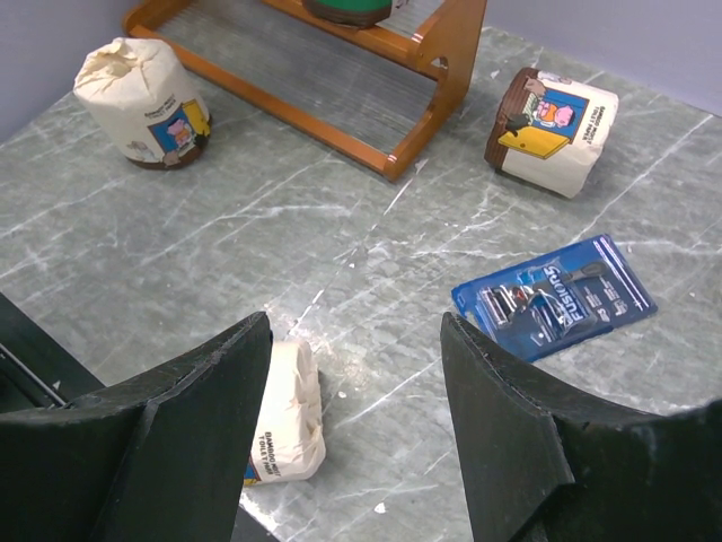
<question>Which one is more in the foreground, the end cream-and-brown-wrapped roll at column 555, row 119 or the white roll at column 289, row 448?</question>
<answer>The white roll.</answer>
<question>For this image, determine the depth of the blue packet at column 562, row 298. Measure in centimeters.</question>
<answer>44.6 cm.</answer>
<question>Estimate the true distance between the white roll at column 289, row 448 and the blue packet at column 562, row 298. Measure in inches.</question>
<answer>11.8 in.</answer>
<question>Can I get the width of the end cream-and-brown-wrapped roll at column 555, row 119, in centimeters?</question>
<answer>11.1 cm.</answer>
